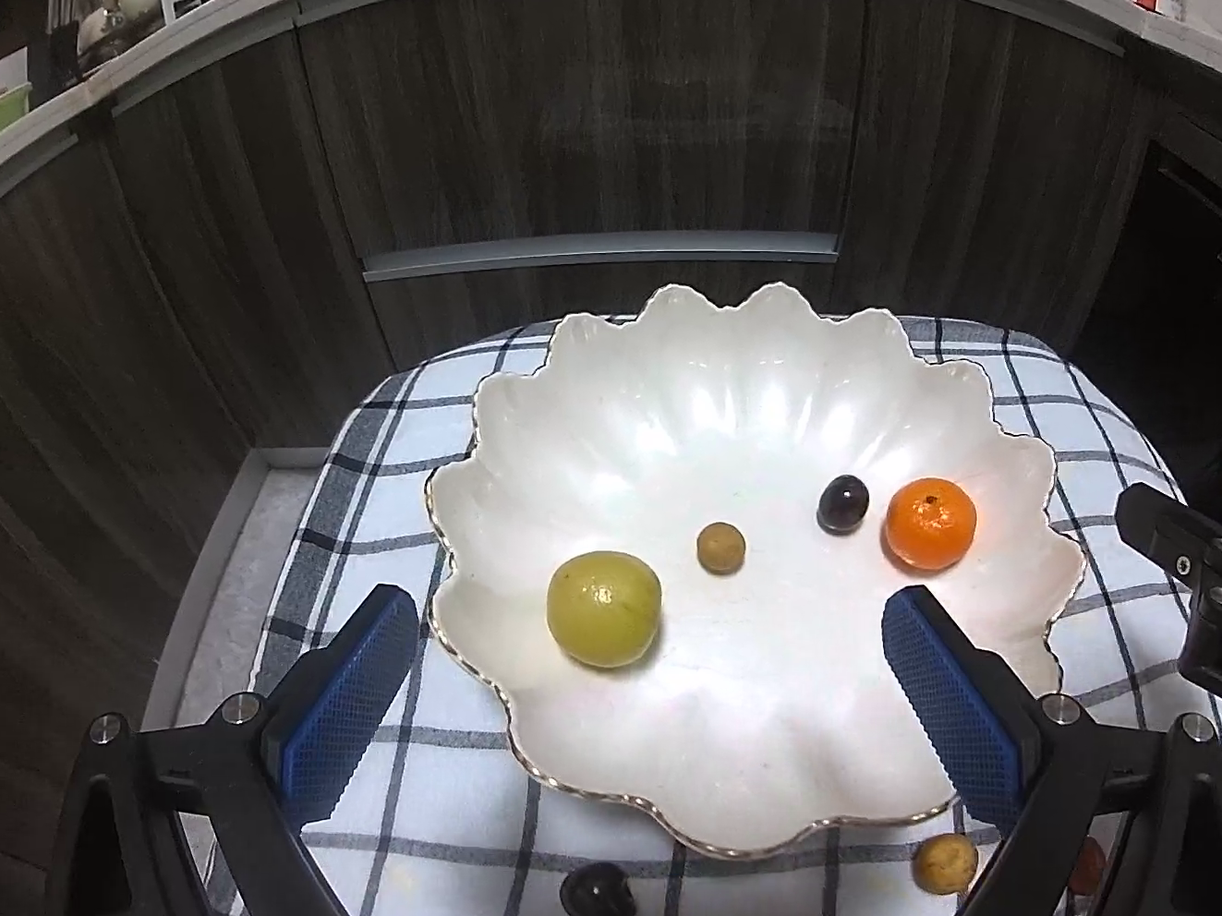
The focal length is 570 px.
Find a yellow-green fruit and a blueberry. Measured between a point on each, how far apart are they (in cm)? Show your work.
Yellow-green fruit: pixel (602, 610), depth ~ 20.6 cm
Blueberry: pixel (598, 898), depth ~ 15.0 cm
Difference across the image ~ 9.8 cm
Depth difference = 20.6 - 15.0 = 5.6 cm
Straight-line distance = sqrt(difference across the image**2 + depth difference**2) = sqrt(9.8**2 + 5.6**2) = 11.3 cm
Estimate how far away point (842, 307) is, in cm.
68.6
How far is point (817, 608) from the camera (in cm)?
24.8
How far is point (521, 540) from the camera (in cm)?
25.4
